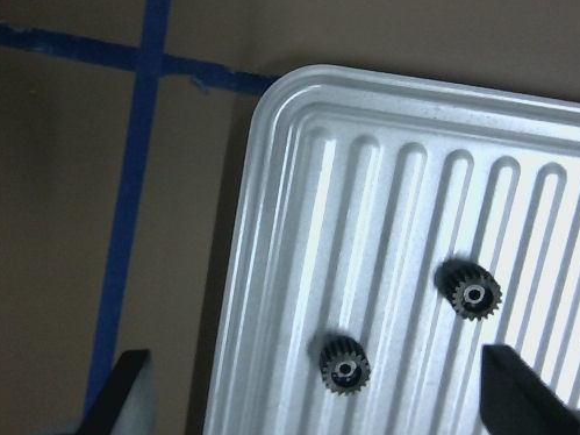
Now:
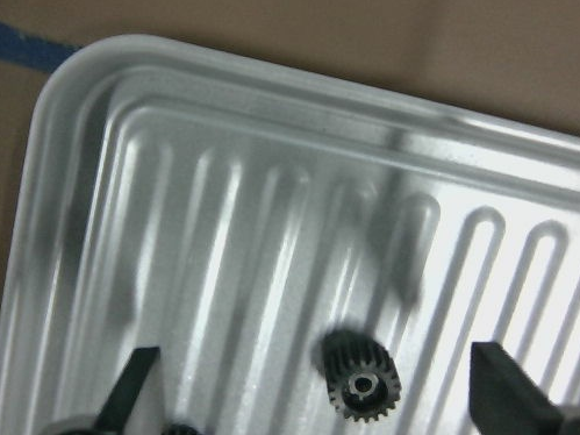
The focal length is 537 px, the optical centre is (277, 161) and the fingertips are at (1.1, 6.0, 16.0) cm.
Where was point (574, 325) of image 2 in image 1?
out of view
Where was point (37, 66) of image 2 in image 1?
[242, 91]
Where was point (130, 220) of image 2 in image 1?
[307, 189]
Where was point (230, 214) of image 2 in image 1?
[374, 182]
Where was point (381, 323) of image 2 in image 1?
[483, 251]
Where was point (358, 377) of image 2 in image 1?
[470, 290]
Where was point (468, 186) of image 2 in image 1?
[538, 150]
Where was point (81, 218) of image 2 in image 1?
[274, 190]
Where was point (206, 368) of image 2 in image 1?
[360, 292]
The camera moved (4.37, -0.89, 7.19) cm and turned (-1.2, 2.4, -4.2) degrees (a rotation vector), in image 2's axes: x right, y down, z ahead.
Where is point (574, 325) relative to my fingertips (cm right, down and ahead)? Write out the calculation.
Same point in image 1: out of view, so can't triangulate
Depth ≈ 16.3 cm
Right of the camera = (x - centre x) × depth / focal length = (574 - 277) × 16.3 / 537 = 9.0 cm
Down from the camera = (y - centre y) × depth / focal length = (325 - 161) × 16.3 / 537 = 5.0 cm
From the fingertips = (right, down, depth) - fingertips = (9.0, 5.0, 16.3) - (1.1, 6.0, 16.0) = (7.9, -1.0, 0.3) cm
Would the fingertips close on that exact spot? no
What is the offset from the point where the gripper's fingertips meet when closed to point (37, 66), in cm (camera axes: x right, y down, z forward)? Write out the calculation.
Same point in image 1: (242, 91)
Lens distortion: small
Corrected for the turn = (242, 91) rotated by (1.2, -2.4, 4.2) degrees = (225, 76)
Shift in x = 225 - 37 = 188 px
Pixels from centre = 225 - 277 = -52 px
Depth = (focal length × move right - pixels from centre × move ahead) / shift = (537 × 4.37 - (-52) × 7.19) / 188 = (2346.69 - (-373.88)) / 188 = 2720.57 / 188 = 14.5 cm
Right of the camera = (x - centre x) × depth / focal length = (37 - 277) × 14.5 / 537 = -6.5 cm
Down from the camera = (y - centre y) × depth / focal length = (66 - 161) × 14.5 / 537 = -2.6 cm
From the fingertips = (right, down, depth) - fingertips = (-6.5, -2.6, 14.5) - (1.1, 6.0, 16.0) = (-7.6, -8.6, -1.5) cm
Would the fingertips close on that exact spot? no
